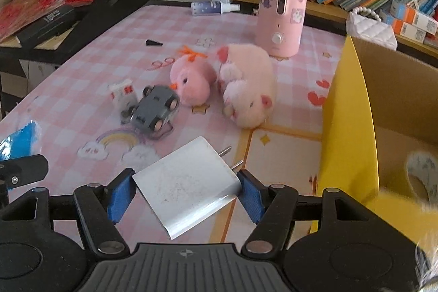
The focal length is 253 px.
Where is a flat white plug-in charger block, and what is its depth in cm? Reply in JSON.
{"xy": [190, 187], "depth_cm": 12.1}
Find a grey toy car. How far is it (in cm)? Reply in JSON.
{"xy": [154, 112], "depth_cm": 27.4}
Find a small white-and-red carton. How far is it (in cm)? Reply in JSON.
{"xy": [122, 94], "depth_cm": 29.4}
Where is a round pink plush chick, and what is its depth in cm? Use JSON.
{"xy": [192, 82], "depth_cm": 31.3}
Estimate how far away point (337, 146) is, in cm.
20.7
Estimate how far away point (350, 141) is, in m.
0.173
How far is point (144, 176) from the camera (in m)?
0.126
